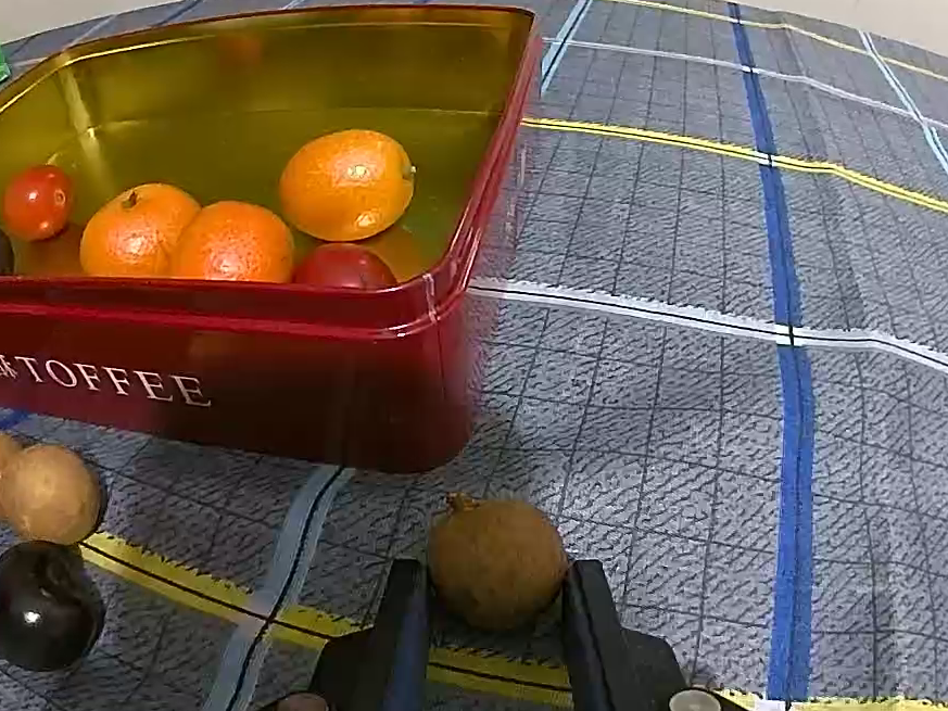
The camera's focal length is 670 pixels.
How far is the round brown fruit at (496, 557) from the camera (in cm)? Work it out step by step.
True size ≈ 2.4 cm
Edges: (490, 632), (501, 497)
Size in the image = √((501 − 490)² + (632 − 497)²) = 135 px
Depth = focal length × true size ÷ size in the image = 670 × 2.4 ÷ 135 = 11.9 cm
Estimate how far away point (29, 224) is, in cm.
19.9
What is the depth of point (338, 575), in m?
0.13
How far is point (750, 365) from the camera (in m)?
0.17
